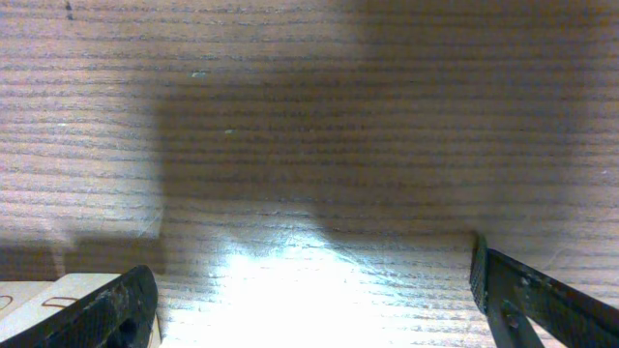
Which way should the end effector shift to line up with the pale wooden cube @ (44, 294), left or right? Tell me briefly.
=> I'd say left.
